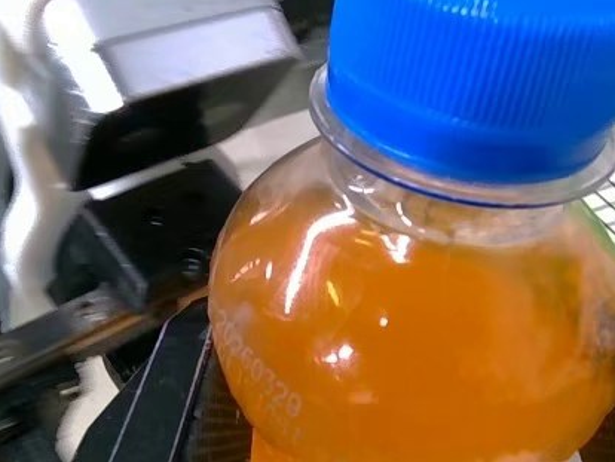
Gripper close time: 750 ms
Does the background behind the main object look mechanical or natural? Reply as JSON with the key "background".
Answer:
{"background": "mechanical"}
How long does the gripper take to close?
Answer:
The gripper takes 750 ms to close.
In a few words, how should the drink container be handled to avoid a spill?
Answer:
Keep it upright, grip gently
I'd like to know which is nearer the camera: the blue cap at (492,48) or the surface at (244,97).
Answer:
The blue cap at (492,48)
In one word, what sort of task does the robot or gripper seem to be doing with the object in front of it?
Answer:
Grasping
